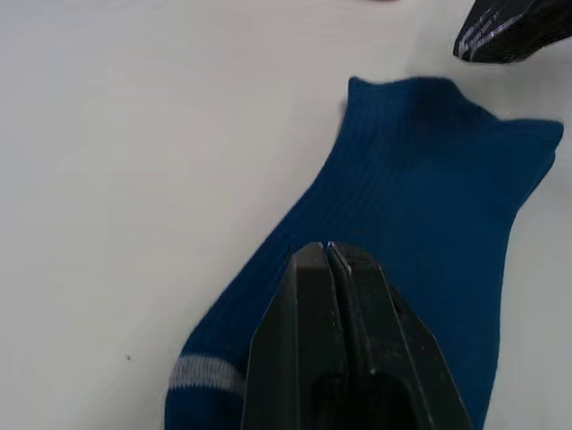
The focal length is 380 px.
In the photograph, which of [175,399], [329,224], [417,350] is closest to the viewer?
[417,350]

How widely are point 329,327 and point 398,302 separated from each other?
0.64 inches

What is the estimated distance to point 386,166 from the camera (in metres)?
0.155

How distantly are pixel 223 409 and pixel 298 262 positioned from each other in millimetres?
44

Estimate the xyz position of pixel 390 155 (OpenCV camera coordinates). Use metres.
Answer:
(0.044, -0.025, 0.159)

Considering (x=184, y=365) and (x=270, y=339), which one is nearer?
(x=270, y=339)

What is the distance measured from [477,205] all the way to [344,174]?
0.053 metres

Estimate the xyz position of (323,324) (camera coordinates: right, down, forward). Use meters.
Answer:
(0.006, 0.018, 0.062)

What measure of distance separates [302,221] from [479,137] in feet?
0.307

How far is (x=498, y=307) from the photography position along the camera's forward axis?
124 millimetres

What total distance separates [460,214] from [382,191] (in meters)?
0.030

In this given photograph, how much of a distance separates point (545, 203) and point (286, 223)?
0.373 feet

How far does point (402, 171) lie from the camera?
153 millimetres

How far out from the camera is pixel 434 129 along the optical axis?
17.1 centimetres

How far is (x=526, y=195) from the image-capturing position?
0.158 meters

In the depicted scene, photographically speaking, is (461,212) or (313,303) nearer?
(313,303)

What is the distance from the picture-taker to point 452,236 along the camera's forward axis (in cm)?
13.4

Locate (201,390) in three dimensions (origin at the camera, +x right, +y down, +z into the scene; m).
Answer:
(-0.022, 0.046, 0.099)

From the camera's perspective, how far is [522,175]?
160mm

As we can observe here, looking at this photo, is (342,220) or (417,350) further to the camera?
(342,220)

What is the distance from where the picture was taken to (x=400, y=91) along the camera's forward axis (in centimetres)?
18.8

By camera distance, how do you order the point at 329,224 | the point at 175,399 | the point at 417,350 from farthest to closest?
the point at 329,224 → the point at 175,399 → the point at 417,350

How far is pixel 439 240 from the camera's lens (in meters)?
0.132
